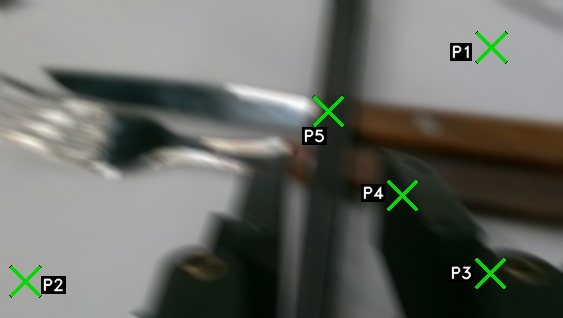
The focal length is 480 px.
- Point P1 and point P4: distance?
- approximately 4.3 inches
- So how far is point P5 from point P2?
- approximately 4.4 inches
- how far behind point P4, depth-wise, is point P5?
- approximately 2.7 inches
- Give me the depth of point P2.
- approximately 6.0 inches
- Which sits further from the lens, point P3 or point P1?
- point P1
